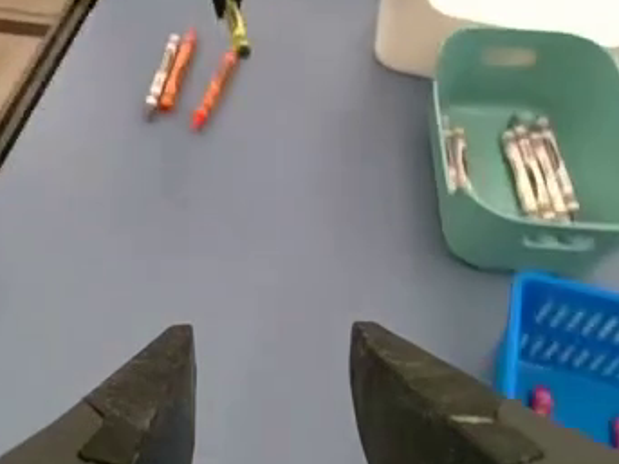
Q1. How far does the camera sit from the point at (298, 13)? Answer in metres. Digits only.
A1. 0.489

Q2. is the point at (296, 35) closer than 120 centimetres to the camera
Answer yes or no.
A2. yes

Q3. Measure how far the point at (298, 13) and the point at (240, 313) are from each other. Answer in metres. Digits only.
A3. 0.281

